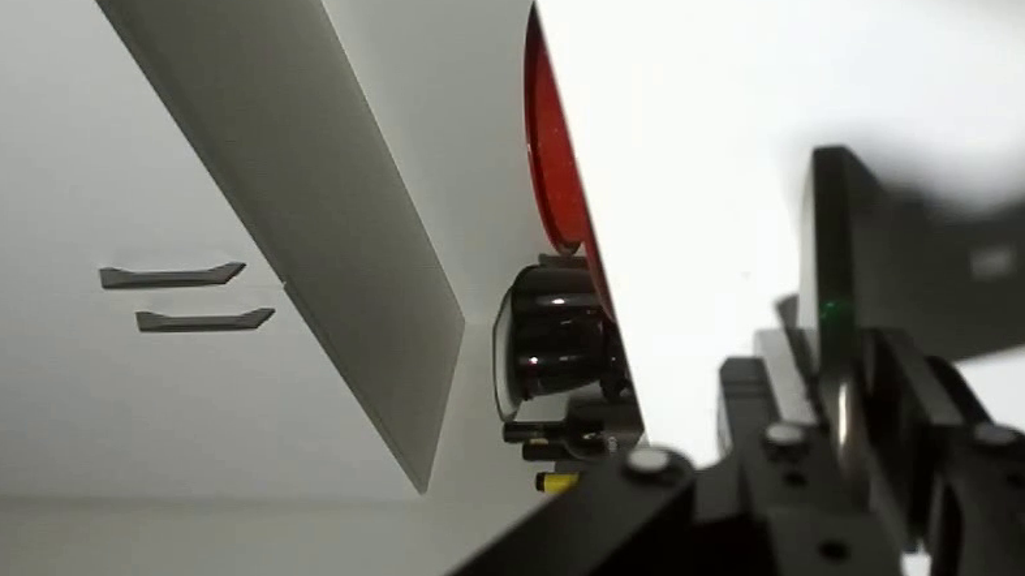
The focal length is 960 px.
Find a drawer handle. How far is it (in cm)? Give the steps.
Pixel: (116, 278)
Opposite edges: (99, 279), (238, 273)
Size in pixels = √((238 - 99)² + (279 - 273)²) = 139 px
Physical size ≈ 16.0 cm
Depth = focal length × physical size / size in pixels = 960 × 16.0 / 139 = 110.5 cm
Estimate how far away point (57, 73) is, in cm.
83.0
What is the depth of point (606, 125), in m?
0.148
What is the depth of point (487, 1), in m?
1.066
